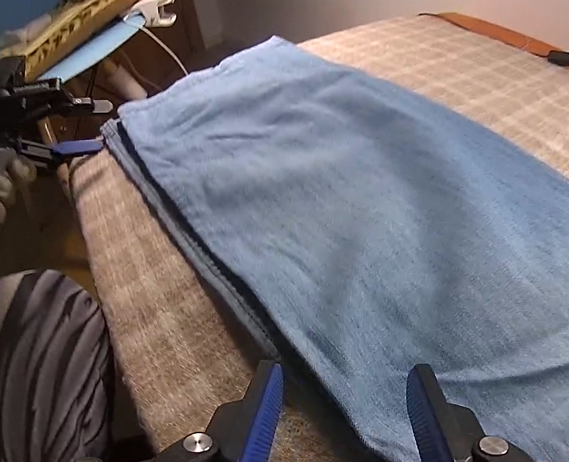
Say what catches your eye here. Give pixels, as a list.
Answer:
- blue chair (4, 17)

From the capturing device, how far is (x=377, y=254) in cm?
21.4

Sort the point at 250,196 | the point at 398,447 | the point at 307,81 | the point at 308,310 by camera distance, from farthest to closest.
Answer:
the point at 307,81 > the point at 250,196 > the point at 308,310 > the point at 398,447

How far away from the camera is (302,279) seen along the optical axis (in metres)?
0.217

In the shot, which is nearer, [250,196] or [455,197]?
[455,197]

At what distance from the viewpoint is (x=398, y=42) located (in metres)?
0.447

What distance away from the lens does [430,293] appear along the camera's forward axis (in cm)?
18.9

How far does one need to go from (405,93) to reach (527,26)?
365 millimetres

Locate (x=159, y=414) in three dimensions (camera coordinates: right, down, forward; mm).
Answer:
(-72, 98, 189)

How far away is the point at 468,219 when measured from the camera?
21.0 cm

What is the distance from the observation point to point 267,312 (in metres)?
0.206

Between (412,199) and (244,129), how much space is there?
17.7cm

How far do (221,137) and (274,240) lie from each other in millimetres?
145

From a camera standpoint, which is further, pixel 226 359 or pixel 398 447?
pixel 226 359

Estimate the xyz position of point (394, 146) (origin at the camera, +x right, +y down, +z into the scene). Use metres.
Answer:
(0.079, -0.063, 0.269)

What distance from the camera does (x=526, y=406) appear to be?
14.2 cm

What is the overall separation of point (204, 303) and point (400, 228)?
0.413ft

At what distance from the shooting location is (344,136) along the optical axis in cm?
29.4
